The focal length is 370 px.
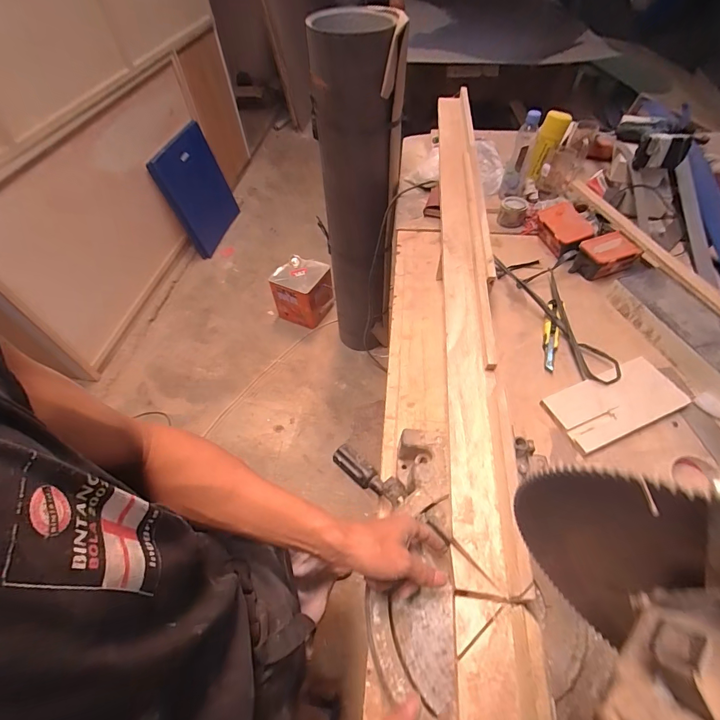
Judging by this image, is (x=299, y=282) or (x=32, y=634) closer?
(x=32, y=634)

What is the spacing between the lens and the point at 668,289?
78.8 centimetres

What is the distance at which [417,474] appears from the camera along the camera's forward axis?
564mm

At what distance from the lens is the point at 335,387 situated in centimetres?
166.9

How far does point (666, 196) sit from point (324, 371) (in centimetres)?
131.3

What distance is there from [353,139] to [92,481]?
1.143m

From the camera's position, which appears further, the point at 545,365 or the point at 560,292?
the point at 560,292

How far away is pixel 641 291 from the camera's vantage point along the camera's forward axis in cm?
79.3

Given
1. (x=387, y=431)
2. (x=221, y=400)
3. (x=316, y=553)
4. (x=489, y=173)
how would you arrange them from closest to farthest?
(x=316, y=553), (x=387, y=431), (x=489, y=173), (x=221, y=400)

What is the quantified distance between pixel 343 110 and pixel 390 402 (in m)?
0.803

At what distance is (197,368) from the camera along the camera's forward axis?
1.711m

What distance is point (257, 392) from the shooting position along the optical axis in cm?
165.2

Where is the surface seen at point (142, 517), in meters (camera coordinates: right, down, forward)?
(-0.151, 0.109, 0.258)

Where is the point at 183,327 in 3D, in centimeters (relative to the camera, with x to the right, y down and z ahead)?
(-87.5, -16.3, 184.9)

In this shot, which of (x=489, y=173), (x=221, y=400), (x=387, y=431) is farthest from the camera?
(x=221, y=400)

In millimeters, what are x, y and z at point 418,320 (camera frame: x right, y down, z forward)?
(132, -90, 844)

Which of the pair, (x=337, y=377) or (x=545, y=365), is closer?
(x=545, y=365)

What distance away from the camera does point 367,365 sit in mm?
1726

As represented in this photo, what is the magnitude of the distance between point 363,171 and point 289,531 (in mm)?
1122

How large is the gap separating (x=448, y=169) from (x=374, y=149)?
0.248 meters

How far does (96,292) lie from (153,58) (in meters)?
1.051

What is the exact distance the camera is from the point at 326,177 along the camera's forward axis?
125.2 cm

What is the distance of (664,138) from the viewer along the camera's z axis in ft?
2.985
